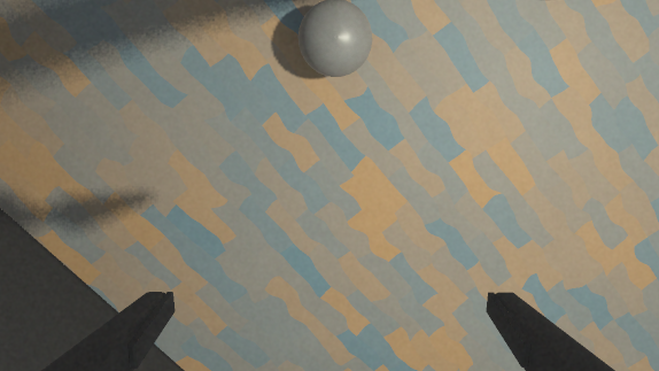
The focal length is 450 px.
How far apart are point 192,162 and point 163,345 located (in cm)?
22.2

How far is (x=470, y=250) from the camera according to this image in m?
0.499

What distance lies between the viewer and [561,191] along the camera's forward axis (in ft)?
1.581

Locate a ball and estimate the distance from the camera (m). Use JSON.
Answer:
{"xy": [335, 38], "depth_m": 0.375}

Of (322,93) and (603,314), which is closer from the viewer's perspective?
(322,93)

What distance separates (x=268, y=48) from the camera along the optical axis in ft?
1.445

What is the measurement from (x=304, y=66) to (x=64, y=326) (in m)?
0.482

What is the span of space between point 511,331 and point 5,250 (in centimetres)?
69.6

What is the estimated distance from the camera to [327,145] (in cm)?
46.6

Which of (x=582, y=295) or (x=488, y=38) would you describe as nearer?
(x=488, y=38)

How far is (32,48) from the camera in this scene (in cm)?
43.8

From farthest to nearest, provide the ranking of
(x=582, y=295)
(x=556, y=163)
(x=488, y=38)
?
(x=582, y=295) → (x=556, y=163) → (x=488, y=38)

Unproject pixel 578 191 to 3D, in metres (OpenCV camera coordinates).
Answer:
(0.272, 0.006, 0.482)

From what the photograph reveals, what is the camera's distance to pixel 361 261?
1.643 feet

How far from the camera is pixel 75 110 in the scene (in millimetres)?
454

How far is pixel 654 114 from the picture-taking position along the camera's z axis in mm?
461

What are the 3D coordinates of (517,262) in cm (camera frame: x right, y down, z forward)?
(21.4, 8.8, 50.4)

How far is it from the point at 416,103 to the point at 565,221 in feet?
0.710
